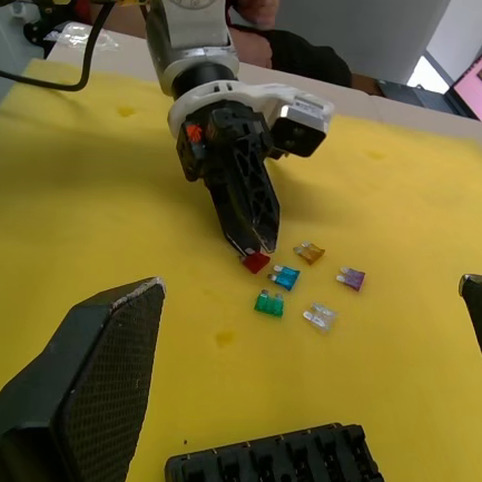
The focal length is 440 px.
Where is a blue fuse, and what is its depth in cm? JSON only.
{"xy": [286, 277], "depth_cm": 29.6}
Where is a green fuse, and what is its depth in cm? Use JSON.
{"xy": [268, 305], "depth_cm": 27.7}
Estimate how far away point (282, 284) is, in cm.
29.3
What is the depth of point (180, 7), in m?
0.290
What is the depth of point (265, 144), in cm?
28.5
